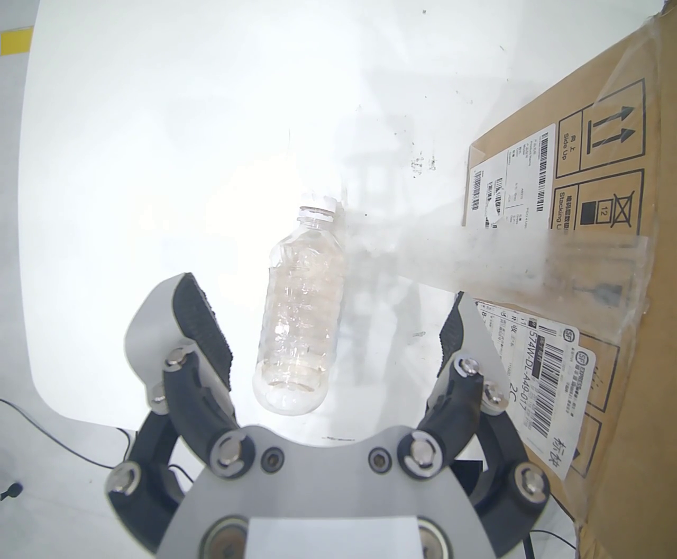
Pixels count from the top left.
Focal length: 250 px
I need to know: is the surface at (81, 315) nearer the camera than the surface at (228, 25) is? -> No
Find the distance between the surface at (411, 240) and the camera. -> 243 millimetres
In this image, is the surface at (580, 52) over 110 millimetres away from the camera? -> Yes
